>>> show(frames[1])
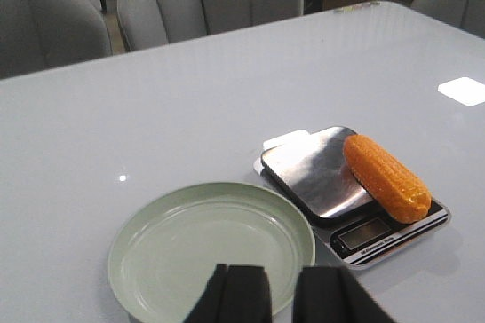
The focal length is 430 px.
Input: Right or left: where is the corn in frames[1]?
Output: right
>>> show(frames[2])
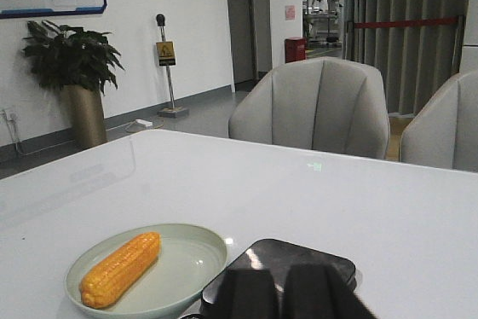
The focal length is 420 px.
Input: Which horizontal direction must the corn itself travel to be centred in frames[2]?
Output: right
